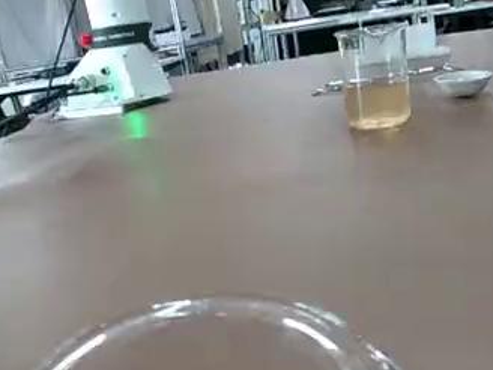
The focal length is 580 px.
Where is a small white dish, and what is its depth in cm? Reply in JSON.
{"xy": [460, 84], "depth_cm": 69.2}
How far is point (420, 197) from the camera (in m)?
0.396
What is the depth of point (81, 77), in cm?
108.7
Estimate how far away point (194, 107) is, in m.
1.017
